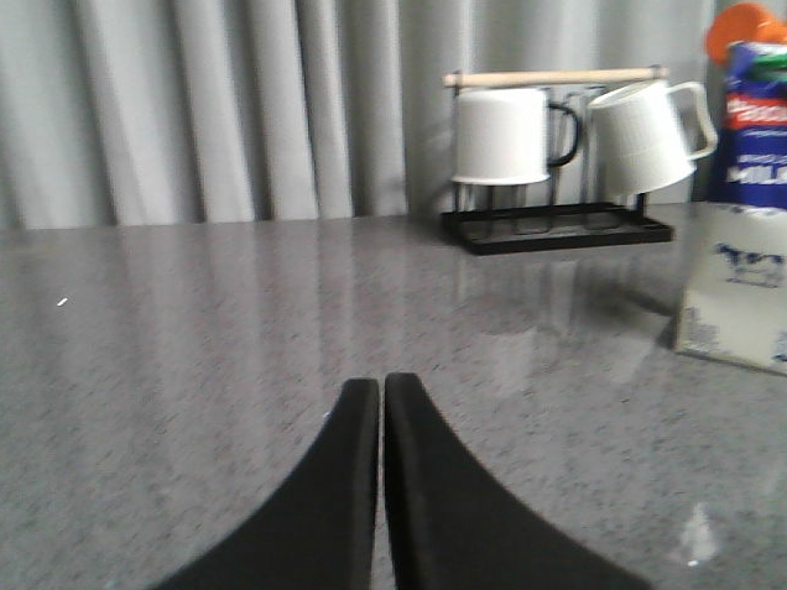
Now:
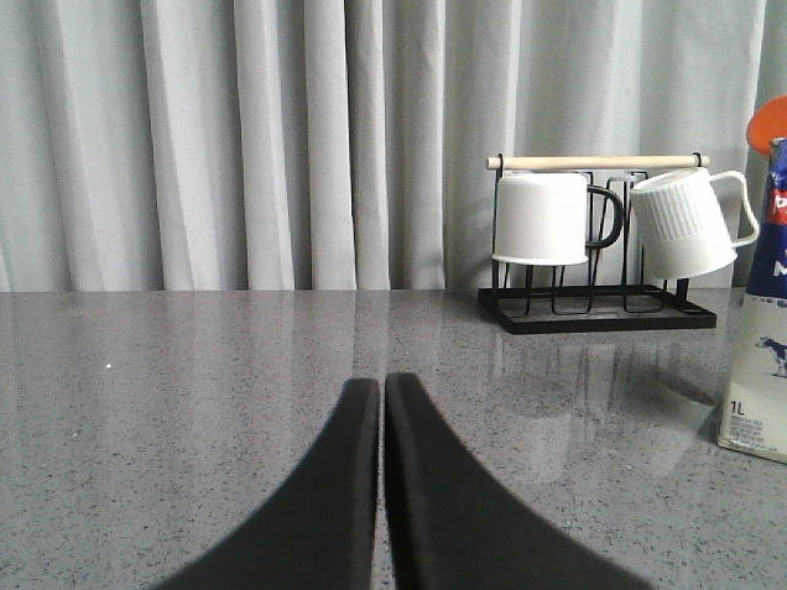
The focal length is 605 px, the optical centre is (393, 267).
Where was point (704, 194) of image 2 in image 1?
[662, 107]
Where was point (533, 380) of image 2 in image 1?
[496, 298]
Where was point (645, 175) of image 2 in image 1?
[603, 89]
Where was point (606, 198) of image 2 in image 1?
[566, 114]
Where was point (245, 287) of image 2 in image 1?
[202, 219]
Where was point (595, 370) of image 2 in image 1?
[557, 286]
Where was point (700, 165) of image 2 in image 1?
[659, 77]
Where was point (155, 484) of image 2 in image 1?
[117, 413]
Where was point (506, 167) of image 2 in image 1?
[464, 85]
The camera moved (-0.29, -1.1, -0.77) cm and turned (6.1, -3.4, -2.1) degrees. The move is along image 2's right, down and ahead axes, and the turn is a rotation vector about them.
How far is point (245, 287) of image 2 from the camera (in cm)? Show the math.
In image 1: (202, 219)
Lens distortion: small
Corrected for the turn = (202, 219) rotated by (-6.1, 3.4, 2.1) degrees = (242, 278)
Disparity in y = 278 - 287 = -9 px, too small to triangulate
Estimated depth ≈ 81.0 cm
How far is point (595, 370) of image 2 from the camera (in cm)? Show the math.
In image 1: (557, 286)
Lens distortion: small
Corrected for the turn = (557, 286) rotated by (-6.1, 3.4, 2.1) degrees = (596, 359)
Disparity in y = 359 - 370 = -11 px
Pixels from centre = 359 - 267 = 92 px
Depth = (focal length · move down - pixels from centre · move ahead) / disparity = (605 · (-1.1) - 92 · (-0.77)) / (-11) = (-665.5 - (-70.84)) / (-11) = -594.66 / (-11) = 54.1 cm
